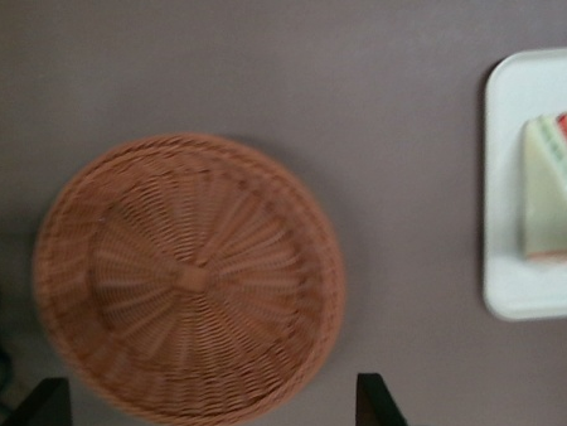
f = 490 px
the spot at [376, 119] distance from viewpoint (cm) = 47.8
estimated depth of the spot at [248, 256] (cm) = 49.2
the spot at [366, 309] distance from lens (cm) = 51.9
